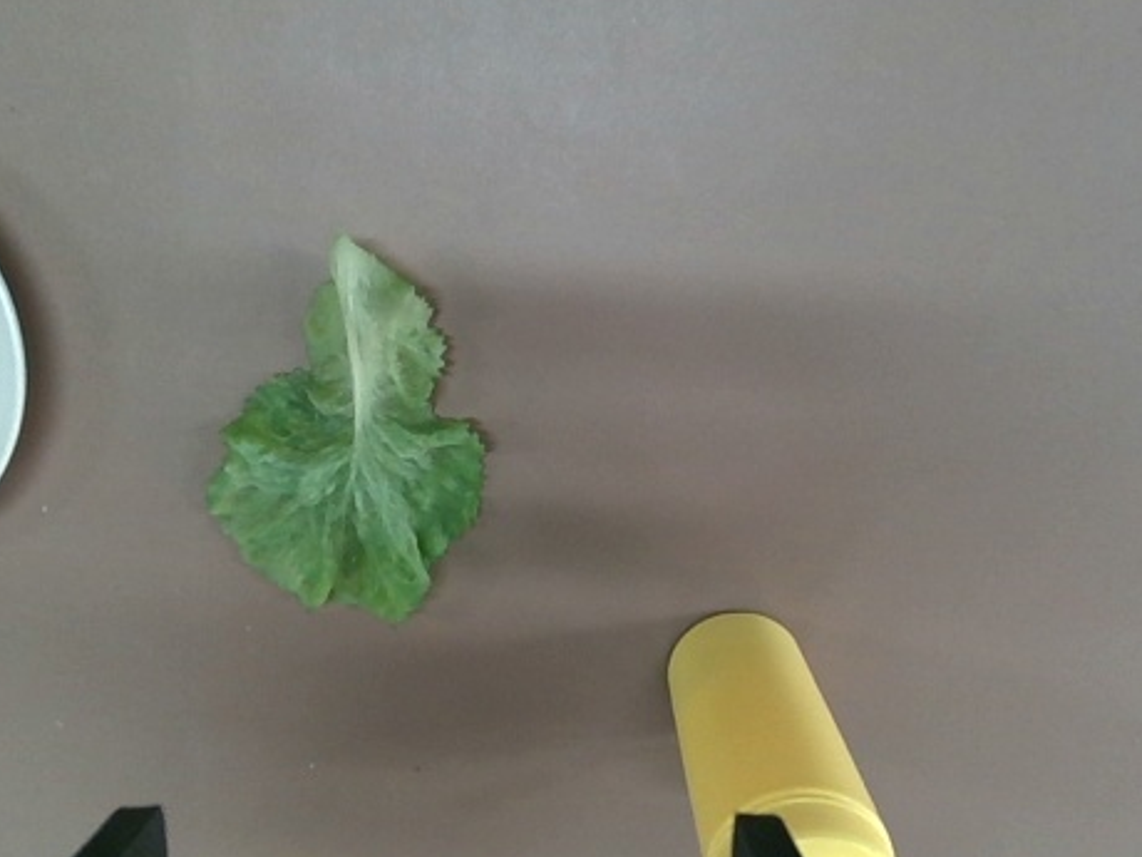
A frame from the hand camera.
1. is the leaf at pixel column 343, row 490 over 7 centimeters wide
Yep.
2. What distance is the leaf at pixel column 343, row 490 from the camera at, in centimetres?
I'd say 42.9 centimeters.
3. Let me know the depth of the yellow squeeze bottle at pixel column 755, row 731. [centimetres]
About 36.0 centimeters from the camera.
